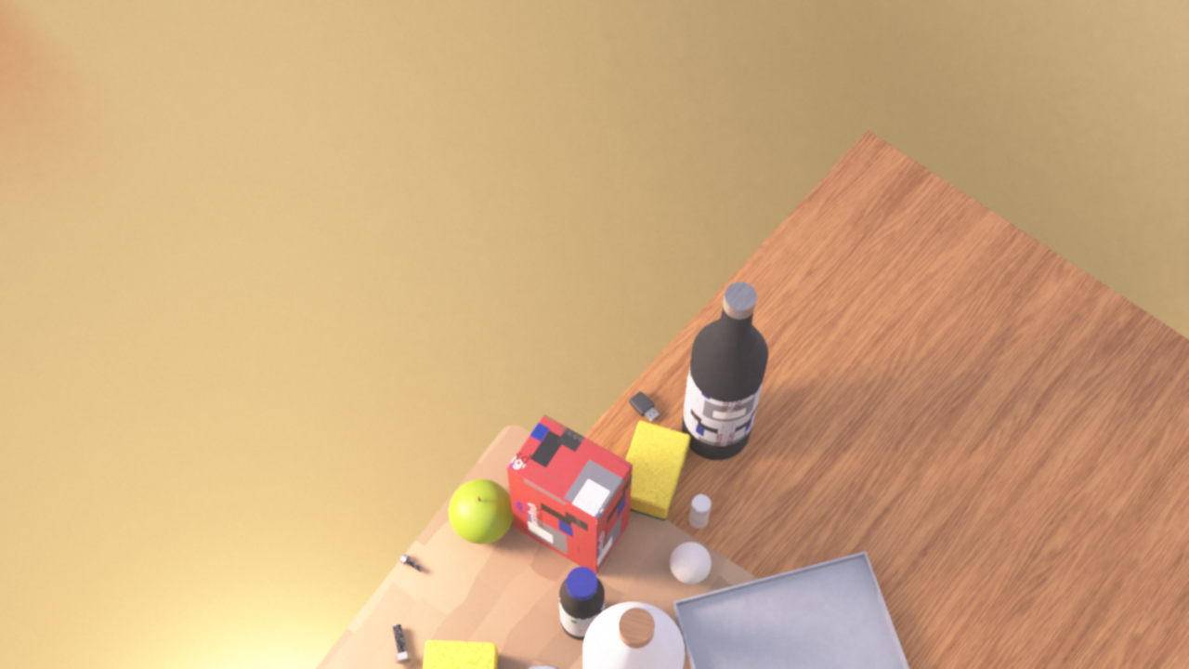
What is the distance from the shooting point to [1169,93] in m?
2.614

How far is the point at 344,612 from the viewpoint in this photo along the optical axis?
7.132ft

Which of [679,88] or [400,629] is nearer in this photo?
[400,629]

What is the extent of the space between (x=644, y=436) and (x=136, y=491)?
40.25 inches

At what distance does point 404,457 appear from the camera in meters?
2.288

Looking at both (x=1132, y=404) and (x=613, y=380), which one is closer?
(x=1132, y=404)

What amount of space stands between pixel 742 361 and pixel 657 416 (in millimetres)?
223

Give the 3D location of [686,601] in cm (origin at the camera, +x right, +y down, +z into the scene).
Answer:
(9.6, 27.6, 152.9)

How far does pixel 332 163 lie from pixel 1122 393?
55.72 inches

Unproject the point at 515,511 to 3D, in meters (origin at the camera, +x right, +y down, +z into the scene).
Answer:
(-0.082, 0.183, 1.528)

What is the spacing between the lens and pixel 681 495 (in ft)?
5.229

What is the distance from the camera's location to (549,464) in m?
1.431

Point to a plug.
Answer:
(644,406)

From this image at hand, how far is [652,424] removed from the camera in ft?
5.220

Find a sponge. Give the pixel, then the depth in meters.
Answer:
(656, 468), 1.566 meters

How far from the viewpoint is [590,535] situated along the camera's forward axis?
1.454 m

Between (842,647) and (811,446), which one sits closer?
(842,647)

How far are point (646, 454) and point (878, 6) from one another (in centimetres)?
142.0

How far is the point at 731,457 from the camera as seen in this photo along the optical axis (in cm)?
161.4
